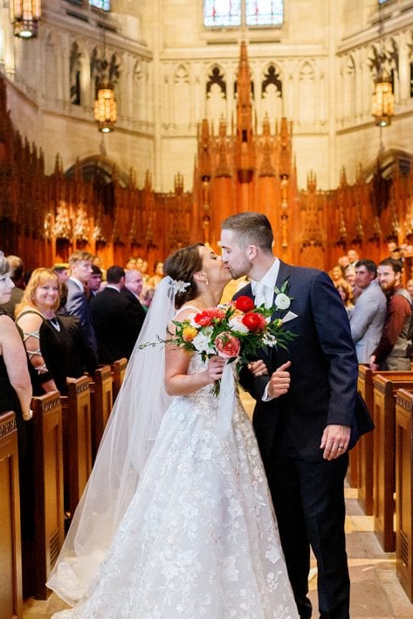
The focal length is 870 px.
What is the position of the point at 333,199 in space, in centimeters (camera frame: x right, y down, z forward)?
(266, -230, 1821)

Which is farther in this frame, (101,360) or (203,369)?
(101,360)

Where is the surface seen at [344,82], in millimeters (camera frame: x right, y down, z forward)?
(3170, -5213, 20079)

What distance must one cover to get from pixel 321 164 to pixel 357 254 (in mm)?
4029

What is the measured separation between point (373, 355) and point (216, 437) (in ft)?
11.1

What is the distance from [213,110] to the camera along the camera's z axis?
67.9 feet

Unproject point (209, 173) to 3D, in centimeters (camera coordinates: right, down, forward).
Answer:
(8, -292, 1874)

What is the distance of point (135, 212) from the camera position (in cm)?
1817

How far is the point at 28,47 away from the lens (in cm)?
1696

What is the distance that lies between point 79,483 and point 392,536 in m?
1.85

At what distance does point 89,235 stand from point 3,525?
13.7 metres

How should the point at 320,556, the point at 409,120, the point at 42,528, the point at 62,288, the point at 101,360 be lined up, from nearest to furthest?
the point at 320,556 → the point at 42,528 → the point at 62,288 → the point at 101,360 → the point at 409,120

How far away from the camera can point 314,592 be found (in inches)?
170

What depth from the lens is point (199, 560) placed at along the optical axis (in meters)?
3.14

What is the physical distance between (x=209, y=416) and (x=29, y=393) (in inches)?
39.6

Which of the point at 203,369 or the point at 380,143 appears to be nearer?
the point at 203,369

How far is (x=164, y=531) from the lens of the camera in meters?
3.21

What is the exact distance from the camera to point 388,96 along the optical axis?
15837 mm

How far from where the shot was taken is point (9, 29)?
15.8 m

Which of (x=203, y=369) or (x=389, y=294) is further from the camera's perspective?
(x=389, y=294)

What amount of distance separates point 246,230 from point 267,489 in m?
1.00

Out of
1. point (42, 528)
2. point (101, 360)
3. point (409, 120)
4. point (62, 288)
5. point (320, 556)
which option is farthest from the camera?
point (409, 120)

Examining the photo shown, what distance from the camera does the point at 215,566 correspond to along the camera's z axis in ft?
10.3
